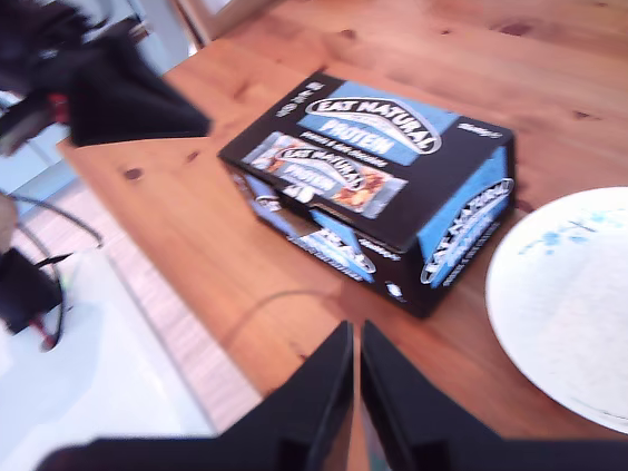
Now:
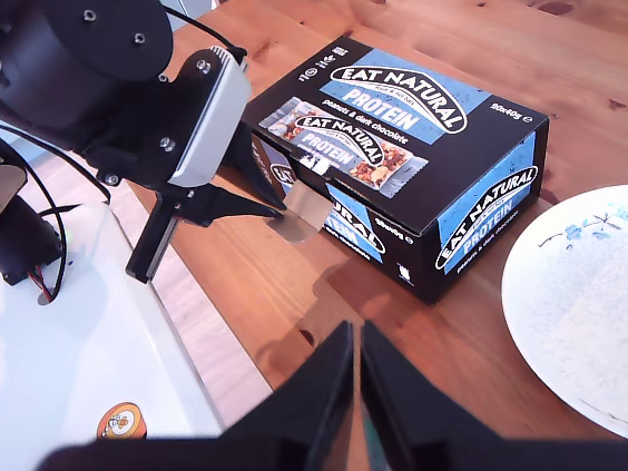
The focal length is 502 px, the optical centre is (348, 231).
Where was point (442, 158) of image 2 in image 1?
[419, 178]
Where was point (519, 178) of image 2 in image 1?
[494, 191]
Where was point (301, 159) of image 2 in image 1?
[285, 190]
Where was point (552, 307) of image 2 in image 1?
[538, 311]
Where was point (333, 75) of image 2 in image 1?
[310, 108]
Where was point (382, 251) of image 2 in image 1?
[370, 270]
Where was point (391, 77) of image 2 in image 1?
[365, 106]
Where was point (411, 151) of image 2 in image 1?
[389, 174]
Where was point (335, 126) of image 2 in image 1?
[315, 156]
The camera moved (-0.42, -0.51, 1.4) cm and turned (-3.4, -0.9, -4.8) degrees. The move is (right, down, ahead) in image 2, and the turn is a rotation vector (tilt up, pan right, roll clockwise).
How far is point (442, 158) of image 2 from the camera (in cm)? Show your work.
Same point in image 1: (419, 178)
Lens distortion: small
With the camera's turn undone = (419, 178) rotated by (3.4, 0.9, 4.8) degrees = (433, 154)
Parallax in x = 433 - 442 = -9 px, too small to triangulate
Estimated depth ≈ 36.0 cm
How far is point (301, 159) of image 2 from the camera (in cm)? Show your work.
Same point in image 1: (285, 190)
Lens distortion: small
With the camera's turn undone = (285, 190) rotated by (3.4, 0.9, 4.8) degrees = (297, 155)
Parallax in x = 297 - 301 = -4 px, too small to triangulate
Estimated depth ≈ 39.6 cm
